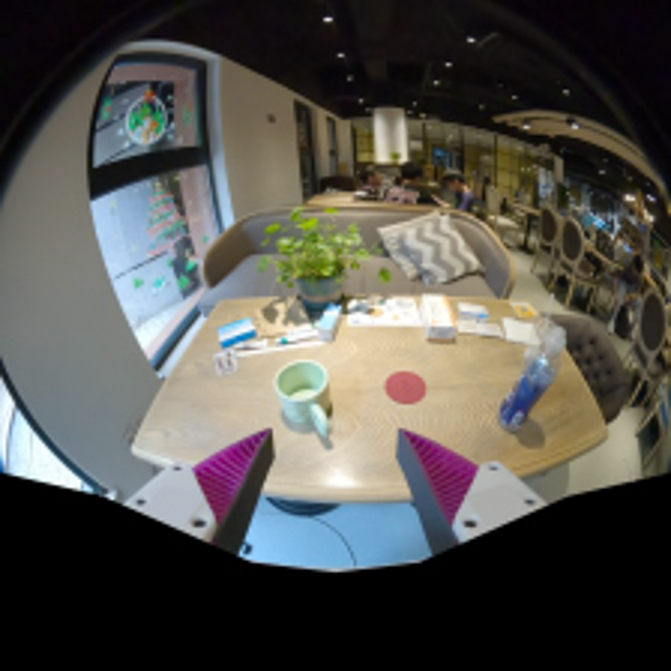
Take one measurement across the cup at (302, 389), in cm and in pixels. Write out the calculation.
Actual span ~ 12.5 cm
Opposite edges: (302, 360), (302, 423)
Span in pixels = 423 - 360 = 63 px
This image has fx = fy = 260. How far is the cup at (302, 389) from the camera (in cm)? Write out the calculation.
Distance from the camera = focal length * actual span / span in pixels = 260 * 12.5 / 63 = 51.6 cm
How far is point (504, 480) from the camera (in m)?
0.076
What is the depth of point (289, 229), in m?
1.656
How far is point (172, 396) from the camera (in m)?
0.541
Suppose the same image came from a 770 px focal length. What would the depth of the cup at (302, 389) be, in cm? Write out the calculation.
Distance from the camera = focal length * actual span / span in pixels = 770 * 12.5 / 63 = 152.8 cm
